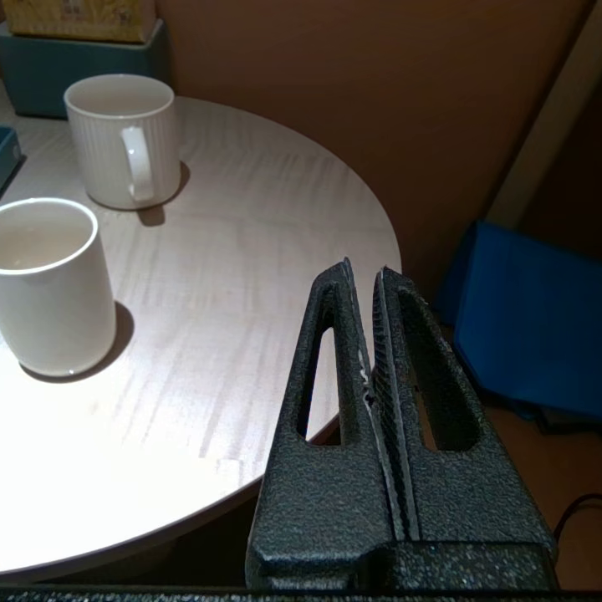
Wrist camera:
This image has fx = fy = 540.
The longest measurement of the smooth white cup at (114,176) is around thirteen centimetres.
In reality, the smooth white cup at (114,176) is nine centimetres wide.
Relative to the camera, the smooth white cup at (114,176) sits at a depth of forty-nine centimetres.
